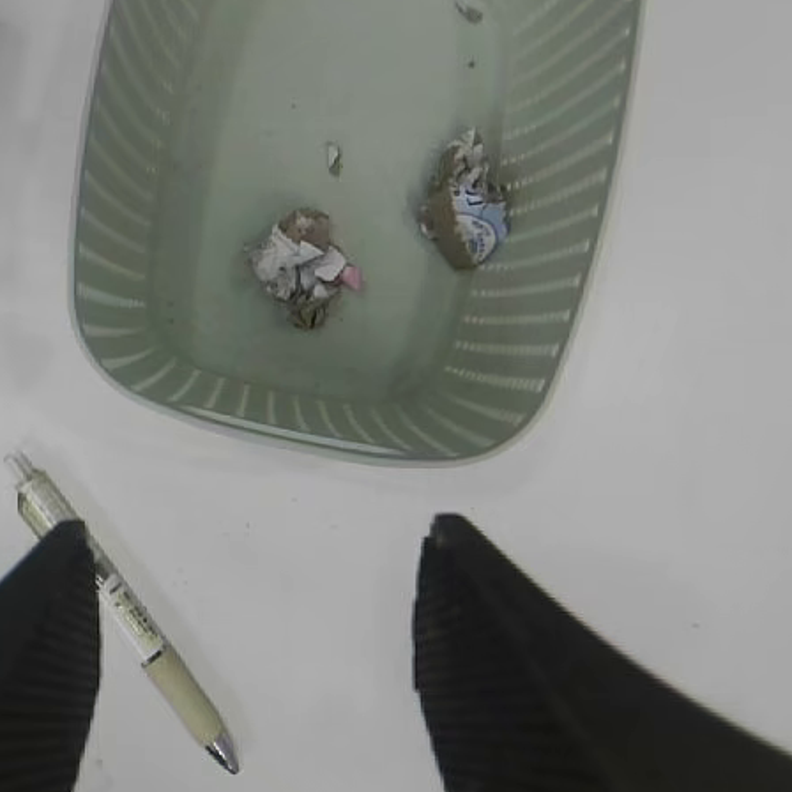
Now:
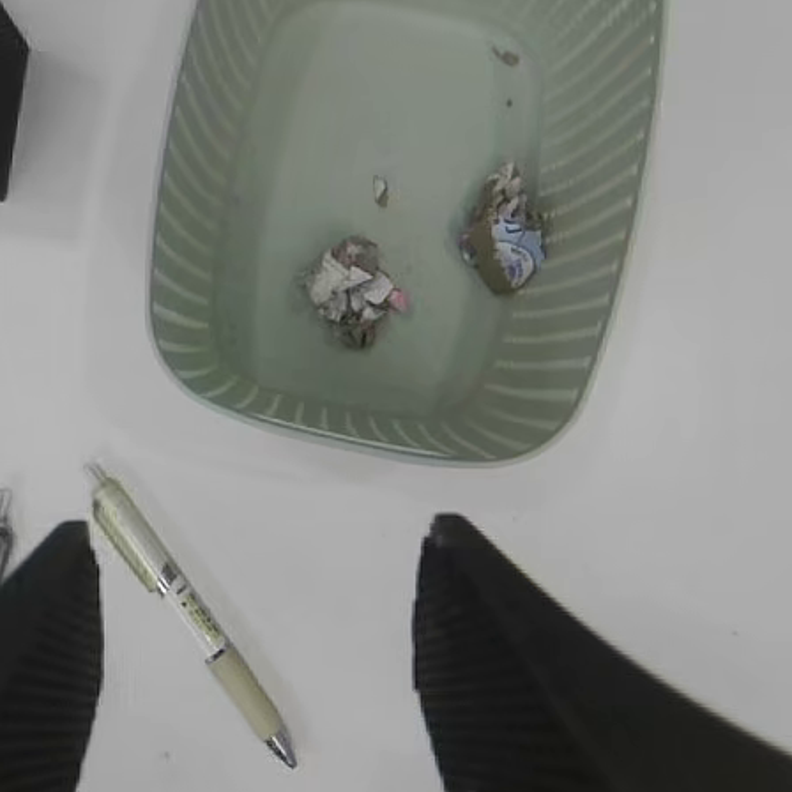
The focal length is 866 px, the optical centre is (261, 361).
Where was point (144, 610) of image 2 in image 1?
hidden
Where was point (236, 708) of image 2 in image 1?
[175, 714]
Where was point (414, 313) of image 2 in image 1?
[368, 290]
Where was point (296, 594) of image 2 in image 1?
[240, 593]
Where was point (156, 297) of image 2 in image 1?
[81, 277]
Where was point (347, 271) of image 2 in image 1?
[296, 246]
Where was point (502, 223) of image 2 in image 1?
[463, 194]
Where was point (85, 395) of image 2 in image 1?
[9, 379]
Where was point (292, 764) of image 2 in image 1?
[234, 769]
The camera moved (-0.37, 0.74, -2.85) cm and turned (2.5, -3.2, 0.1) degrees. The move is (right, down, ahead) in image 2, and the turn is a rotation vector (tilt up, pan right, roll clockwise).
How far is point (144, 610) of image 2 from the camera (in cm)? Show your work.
Same point in image 1: hidden, so can't triangulate
Depth ~ 36.6 cm
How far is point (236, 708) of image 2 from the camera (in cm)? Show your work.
Same point in image 1: (175, 714)
Lens distortion: small
With the camera's turn undone = (175, 714) rotated by (-2.5, 3.2, -0.1) degrees = (223, 757)
Disparity in y = 757 - 708 = 49 px
Pixels from centre = 757 - 361 = 396 px
Depth = (focal length * move down - pixels from centre * move ahead) / disparity = (866 * 0.74 - 396 * (-2.85)) / 49 = (640.84 - (-1128.6)) / 49 = 1769.44 / 49 = 36.1 cm
